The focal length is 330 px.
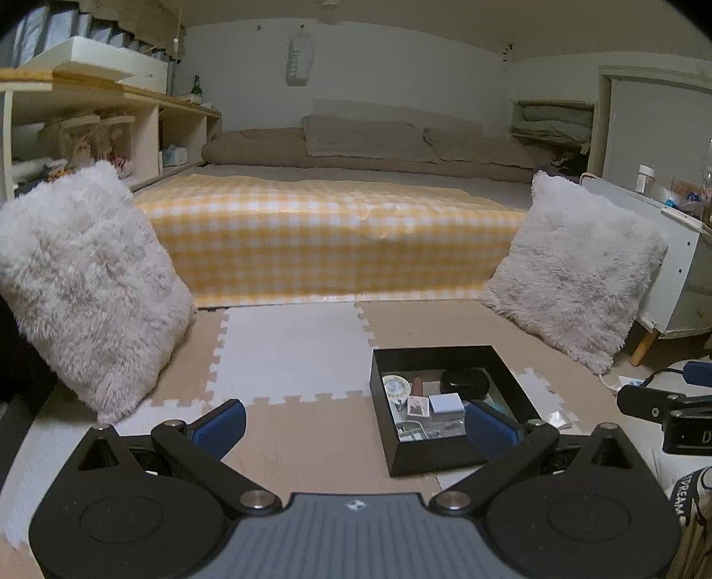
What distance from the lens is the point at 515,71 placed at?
1.68m

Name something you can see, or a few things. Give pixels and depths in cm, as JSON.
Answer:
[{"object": "box", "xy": [434, 457], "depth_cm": 36.1}]

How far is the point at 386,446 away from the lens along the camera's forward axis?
1.304 ft

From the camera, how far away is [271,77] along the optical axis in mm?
1545

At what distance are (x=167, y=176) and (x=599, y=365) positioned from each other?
4.479ft

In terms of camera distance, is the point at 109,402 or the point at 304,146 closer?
the point at 109,402

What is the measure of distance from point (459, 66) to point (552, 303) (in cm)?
201.4

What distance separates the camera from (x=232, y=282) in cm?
68.2

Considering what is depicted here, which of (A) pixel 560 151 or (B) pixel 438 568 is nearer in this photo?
(B) pixel 438 568

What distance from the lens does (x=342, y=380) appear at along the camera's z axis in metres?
0.53

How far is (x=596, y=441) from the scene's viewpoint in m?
0.07

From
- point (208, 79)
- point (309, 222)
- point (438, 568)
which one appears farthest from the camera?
point (208, 79)

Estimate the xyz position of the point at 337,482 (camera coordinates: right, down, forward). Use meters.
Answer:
(-0.021, 0.188, 0.366)

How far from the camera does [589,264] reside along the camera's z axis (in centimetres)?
54.7

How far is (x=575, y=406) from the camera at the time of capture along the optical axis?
0.48m

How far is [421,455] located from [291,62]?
2.06m

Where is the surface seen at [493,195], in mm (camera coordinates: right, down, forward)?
(703, -653, 1494)

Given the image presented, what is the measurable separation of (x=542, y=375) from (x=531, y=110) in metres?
2.15
